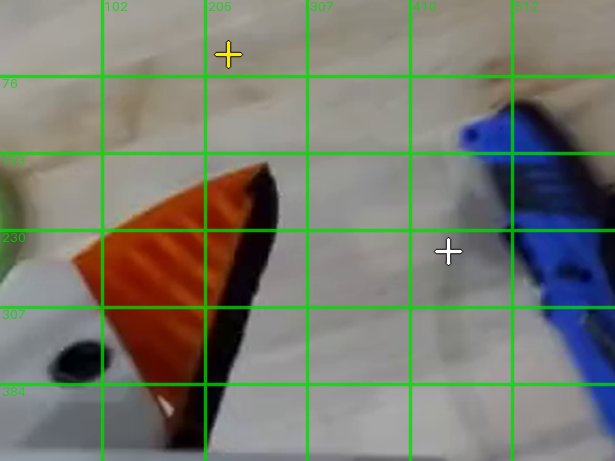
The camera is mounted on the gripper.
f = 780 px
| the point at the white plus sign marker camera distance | 16.4 inches |
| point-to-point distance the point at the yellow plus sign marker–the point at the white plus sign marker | 6.7 inches |
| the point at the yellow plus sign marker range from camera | 18.0 inches |
